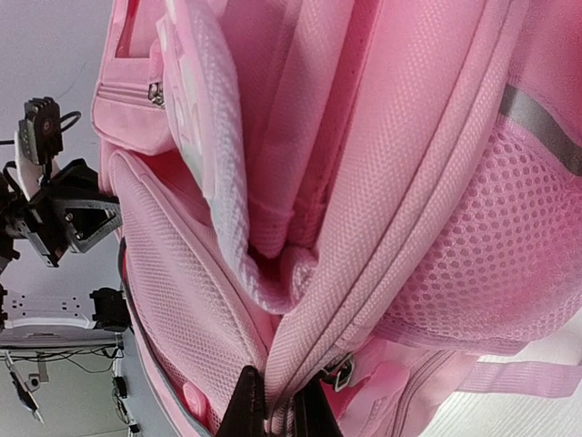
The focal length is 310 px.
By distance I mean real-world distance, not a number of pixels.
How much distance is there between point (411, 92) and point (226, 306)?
0.08 metres

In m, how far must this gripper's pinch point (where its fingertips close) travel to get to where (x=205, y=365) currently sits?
0.03

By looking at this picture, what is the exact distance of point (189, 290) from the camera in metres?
0.11

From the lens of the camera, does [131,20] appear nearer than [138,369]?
Yes

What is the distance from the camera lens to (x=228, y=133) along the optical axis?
83 mm

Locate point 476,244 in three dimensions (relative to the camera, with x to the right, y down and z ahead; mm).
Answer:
(48, 6, 69)

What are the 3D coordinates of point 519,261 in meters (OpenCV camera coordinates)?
(0.067, 0.012, 0.071)

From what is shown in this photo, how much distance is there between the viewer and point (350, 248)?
7.0cm

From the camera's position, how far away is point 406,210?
6.6 cm

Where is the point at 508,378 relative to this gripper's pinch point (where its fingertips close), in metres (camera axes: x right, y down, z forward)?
(0.192, 0.087, 0.106)

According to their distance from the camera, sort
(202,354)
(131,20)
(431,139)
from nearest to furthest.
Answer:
(431,139)
(202,354)
(131,20)

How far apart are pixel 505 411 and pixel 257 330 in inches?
10.58

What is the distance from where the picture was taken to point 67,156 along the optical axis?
0.57m

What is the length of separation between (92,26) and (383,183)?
727 mm

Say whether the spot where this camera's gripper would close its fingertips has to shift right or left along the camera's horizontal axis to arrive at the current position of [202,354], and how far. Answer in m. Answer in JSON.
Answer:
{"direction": "left", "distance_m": 0.031}

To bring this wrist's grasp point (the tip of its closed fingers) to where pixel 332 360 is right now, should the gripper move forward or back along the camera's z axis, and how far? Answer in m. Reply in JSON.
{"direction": "back", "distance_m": 0.022}

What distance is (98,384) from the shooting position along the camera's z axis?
0.89 m

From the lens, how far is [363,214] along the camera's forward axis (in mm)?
68

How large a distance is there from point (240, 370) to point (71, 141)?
69.8 centimetres

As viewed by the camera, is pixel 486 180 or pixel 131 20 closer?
pixel 486 180

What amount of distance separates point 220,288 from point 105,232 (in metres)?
0.21

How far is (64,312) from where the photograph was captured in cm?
49.4

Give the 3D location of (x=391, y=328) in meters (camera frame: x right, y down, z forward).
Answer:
(0.030, 0.031, 0.082)

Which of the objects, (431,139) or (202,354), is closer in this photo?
(431,139)

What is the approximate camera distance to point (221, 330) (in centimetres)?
9.6

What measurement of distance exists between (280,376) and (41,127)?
26.8 cm

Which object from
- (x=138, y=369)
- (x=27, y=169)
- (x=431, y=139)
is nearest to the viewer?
(x=431, y=139)
